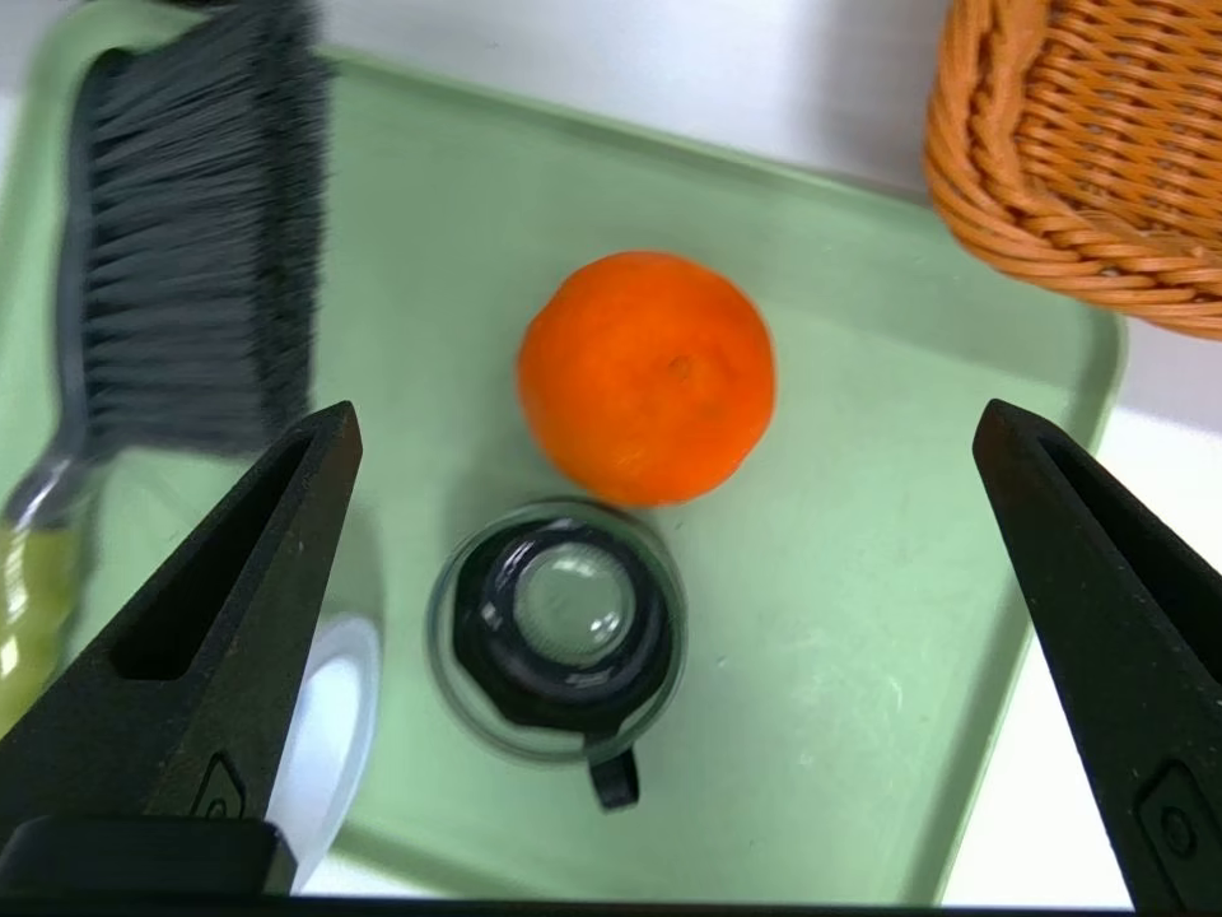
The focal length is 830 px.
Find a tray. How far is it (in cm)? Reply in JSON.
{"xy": [816, 746], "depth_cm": 27.8}
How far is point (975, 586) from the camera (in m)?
0.270
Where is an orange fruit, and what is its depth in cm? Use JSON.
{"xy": [646, 352], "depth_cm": 21.0}
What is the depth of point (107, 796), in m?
0.061
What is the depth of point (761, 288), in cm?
27.4
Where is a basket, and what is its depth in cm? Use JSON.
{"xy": [1166, 131], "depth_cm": 25.1}
